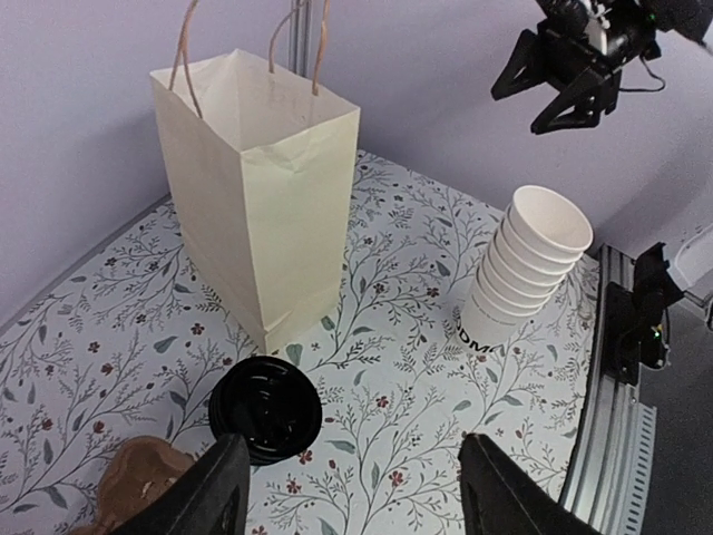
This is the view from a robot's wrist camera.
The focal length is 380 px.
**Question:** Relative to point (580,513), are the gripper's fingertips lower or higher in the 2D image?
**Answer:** higher

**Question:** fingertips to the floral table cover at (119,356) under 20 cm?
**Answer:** nope

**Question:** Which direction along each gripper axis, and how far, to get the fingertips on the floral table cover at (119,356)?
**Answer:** left: 0.284 m / down: 0.183 m / forward: 0.241 m

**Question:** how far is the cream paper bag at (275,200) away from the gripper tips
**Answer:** approximately 0.214 m

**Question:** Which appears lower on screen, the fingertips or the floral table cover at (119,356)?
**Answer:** the fingertips

